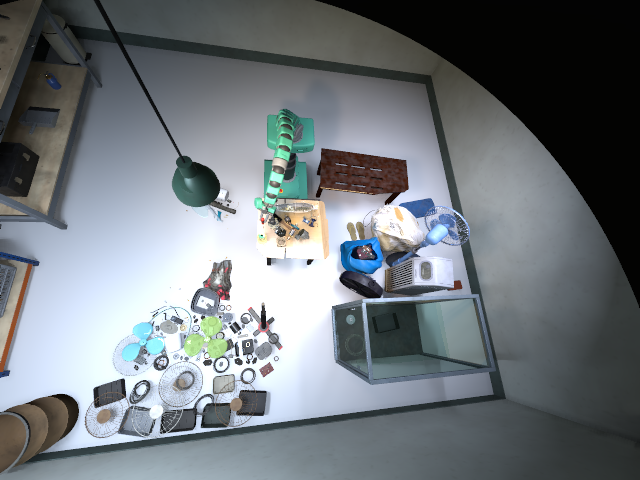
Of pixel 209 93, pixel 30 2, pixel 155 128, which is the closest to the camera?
pixel 30 2

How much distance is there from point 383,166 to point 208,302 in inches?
86.95

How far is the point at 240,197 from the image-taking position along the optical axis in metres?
2.760

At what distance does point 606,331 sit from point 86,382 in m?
3.881

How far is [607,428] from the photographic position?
1.751 m

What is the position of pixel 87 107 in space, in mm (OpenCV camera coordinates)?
(-2486, -1417, 2744)

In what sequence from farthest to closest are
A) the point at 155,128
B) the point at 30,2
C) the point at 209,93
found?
the point at 209,93, the point at 155,128, the point at 30,2

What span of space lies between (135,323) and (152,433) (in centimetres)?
87.9

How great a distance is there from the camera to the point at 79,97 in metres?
2.510

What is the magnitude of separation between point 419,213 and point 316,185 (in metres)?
1.283

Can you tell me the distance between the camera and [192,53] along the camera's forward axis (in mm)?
3205

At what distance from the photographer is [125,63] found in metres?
2.988

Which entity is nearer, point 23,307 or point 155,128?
point 23,307

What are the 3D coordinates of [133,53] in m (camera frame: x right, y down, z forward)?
(-2.215, -2.215, 3.048)

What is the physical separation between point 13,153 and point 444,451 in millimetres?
3867

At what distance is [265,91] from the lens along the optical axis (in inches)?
127.51

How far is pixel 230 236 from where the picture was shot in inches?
103.00

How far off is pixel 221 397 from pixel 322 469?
1006mm

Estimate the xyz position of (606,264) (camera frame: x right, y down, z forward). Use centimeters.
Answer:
(196.4, 16.8, 175.9)

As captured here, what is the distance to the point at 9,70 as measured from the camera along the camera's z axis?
5.830 feet

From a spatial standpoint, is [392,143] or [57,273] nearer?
[57,273]

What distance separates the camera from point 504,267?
2524 mm

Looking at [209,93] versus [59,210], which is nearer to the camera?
[59,210]
